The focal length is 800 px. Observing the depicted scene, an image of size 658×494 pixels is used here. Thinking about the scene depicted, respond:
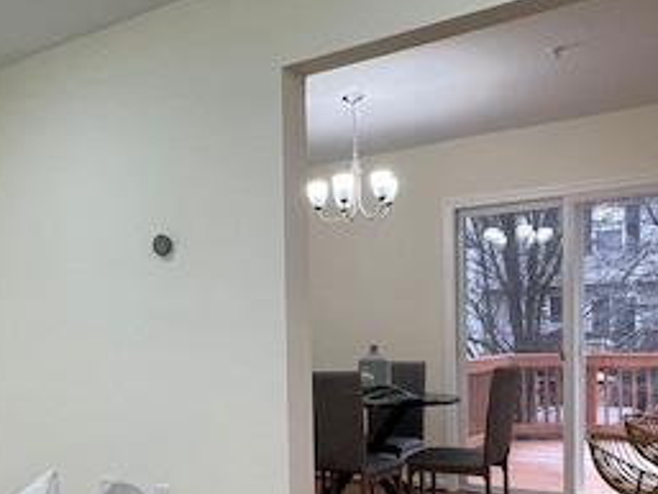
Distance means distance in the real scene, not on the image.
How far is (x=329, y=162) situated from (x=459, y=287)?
1461 millimetres

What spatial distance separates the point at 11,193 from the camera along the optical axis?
372 cm

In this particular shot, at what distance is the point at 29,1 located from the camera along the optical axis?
3098 millimetres

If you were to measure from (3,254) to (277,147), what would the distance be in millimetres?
1621

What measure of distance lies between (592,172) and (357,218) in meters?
1.61

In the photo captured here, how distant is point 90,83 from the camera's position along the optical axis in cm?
349

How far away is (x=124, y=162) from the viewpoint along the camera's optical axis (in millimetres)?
3360

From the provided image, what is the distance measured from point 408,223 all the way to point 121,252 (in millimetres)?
3168

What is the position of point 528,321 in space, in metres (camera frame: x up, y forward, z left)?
(-0.54, 5.85, -1.31)

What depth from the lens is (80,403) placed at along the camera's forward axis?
3.43 m

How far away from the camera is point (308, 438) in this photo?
301cm

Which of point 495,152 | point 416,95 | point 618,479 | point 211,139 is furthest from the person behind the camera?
point 495,152

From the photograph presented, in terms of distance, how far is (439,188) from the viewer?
6.10 meters

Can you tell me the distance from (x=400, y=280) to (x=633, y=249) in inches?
58.5

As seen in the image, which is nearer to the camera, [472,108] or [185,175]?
[185,175]

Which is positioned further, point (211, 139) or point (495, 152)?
point (495, 152)

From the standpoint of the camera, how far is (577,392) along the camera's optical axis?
5595mm

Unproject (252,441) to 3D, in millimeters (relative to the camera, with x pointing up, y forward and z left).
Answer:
(-736, 2969, 289)

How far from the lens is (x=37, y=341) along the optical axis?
3.58 m

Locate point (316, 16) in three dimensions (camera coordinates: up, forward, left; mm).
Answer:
(781, 2951, 71)

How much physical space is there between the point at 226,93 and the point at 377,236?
130 inches

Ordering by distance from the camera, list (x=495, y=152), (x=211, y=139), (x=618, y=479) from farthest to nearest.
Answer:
(x=495, y=152) → (x=211, y=139) → (x=618, y=479)

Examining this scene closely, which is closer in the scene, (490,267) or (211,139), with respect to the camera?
(211,139)
